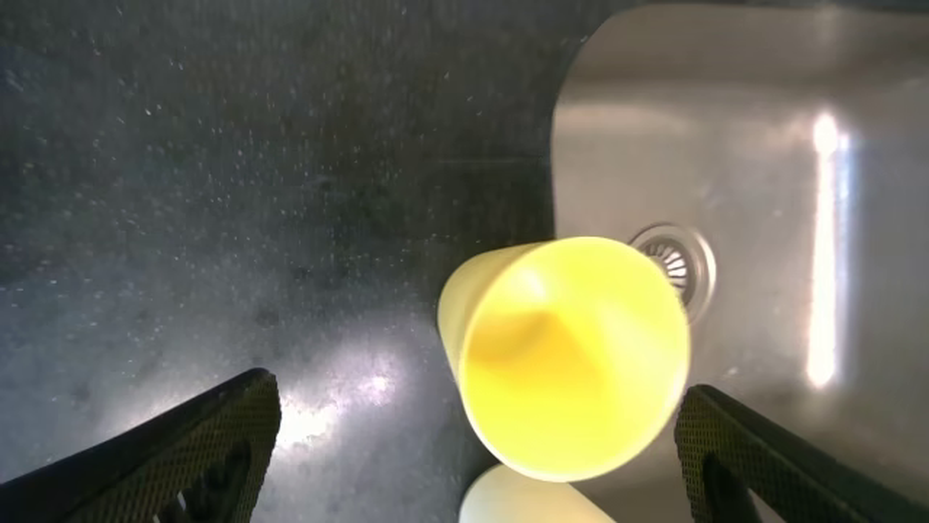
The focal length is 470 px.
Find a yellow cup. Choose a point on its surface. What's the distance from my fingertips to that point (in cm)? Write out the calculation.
Where the fingertips would meet: pixel (455, 437), depth ≈ 9.6 cm
Yellow cup: pixel (575, 416), depth ≈ 17.5 cm
Ahead = object depth − fingertip depth = 17.5 − 9.6 = 7.9 cm
Right of the fingertips ≈ 4.5 cm
Down from the fingertips ≈ 2.1 cm
Distance = √(ahead² + right² + down²) = √(7.9² + 4.5² + 2.1²) = 9.3 cm
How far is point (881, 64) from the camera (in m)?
0.29
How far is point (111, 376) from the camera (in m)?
0.17
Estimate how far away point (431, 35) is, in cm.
20.4
